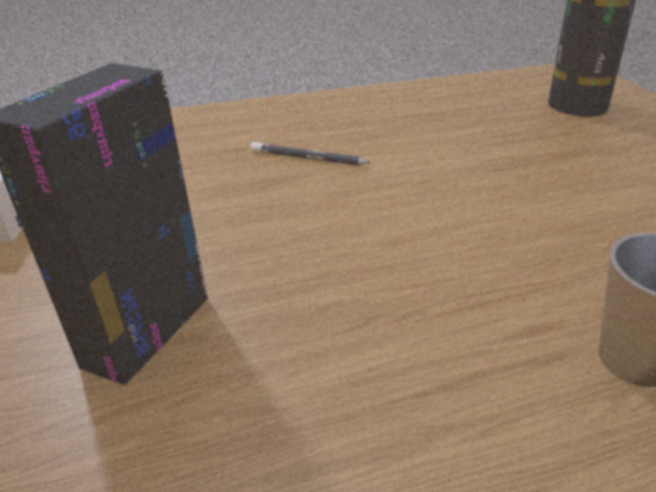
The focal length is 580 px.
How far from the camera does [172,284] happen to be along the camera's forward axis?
15.57 inches

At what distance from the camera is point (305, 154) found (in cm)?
61.9

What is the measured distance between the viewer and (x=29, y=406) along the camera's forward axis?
0.36m

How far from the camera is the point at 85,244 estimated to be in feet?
1.04

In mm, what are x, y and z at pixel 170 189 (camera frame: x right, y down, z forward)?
(-97, -35, 371)

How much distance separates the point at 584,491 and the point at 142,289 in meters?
0.28

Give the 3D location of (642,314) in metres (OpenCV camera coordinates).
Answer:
(0.179, 0.039, 0.319)

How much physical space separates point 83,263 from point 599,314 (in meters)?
0.34

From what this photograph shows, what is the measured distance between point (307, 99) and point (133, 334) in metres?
0.47

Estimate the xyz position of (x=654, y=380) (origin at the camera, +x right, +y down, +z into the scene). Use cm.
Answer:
(20.2, 8.3, 34.7)

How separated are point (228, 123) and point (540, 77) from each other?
1.476 feet

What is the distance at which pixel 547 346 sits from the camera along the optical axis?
38.5cm

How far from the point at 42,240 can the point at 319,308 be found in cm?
18.5

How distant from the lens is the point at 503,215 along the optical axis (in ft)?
1.71

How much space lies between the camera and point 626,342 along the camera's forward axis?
33.9 centimetres

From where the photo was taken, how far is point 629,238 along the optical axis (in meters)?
0.35

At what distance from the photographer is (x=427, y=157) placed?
2.037ft
